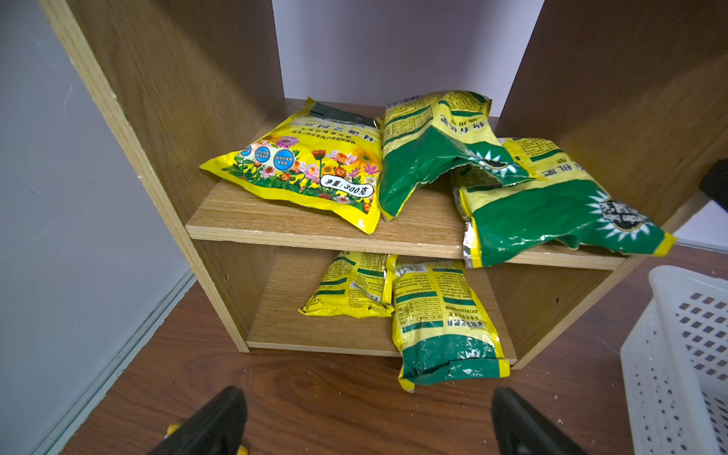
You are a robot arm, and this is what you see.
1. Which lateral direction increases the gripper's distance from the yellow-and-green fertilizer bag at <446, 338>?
Left
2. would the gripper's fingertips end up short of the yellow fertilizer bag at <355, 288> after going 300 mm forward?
No
